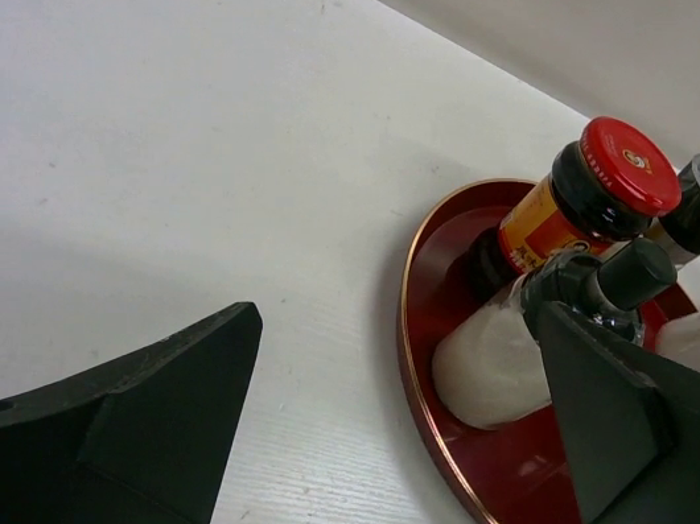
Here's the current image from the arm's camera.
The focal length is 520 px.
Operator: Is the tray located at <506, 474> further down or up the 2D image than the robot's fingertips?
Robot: The tray located at <506, 474> is further down in the 2D image.
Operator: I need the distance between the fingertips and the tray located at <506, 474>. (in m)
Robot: Around 0.19 metres to the tray located at <506, 474>.
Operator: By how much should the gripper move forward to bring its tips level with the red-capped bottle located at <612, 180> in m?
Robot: 0.11 metres.
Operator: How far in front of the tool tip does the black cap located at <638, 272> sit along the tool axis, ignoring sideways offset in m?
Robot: That'd be 0.05 metres.
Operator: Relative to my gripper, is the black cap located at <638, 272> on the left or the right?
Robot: Confirmed: right.
